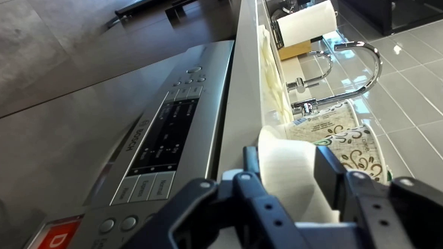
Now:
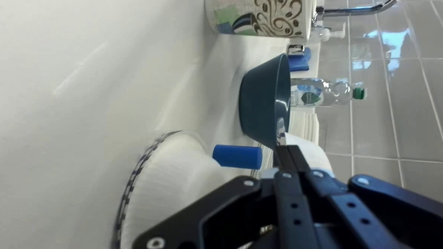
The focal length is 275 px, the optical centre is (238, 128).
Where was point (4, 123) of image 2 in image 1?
out of view
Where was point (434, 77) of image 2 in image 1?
[438, 140]
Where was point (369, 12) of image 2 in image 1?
[355, 95]
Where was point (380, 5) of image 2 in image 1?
[364, 87]
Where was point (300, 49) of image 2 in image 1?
hidden
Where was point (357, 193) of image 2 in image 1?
on the gripper
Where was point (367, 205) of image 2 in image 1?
on the gripper
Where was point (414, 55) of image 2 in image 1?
[410, 124]
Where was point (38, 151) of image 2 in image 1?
out of view
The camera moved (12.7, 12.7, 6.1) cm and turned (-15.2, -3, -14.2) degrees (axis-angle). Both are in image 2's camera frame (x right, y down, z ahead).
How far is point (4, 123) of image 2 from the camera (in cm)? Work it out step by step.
In image 1: out of view, so can't triangulate
Depth by eye: about 12.7 cm
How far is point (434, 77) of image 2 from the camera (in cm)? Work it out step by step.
In image 1: (438, 140)
Lens distortion: small
With the camera's turn undone = (438, 140) rotated by (15.2, 3, 14.2) degrees = (460, 119)
Shift in y = 119 - 77 = 42 px
Pixels from centre = 119 - 128 = -9 px
Depth = (focal length * move down - pixels from centre * move ahead) / shift = (275 * 12.7 - (-9) * 6.1) / 42 = (3492.5 - (-54.9)) / 42 = 3547.4 / 42 = 84.5 cm
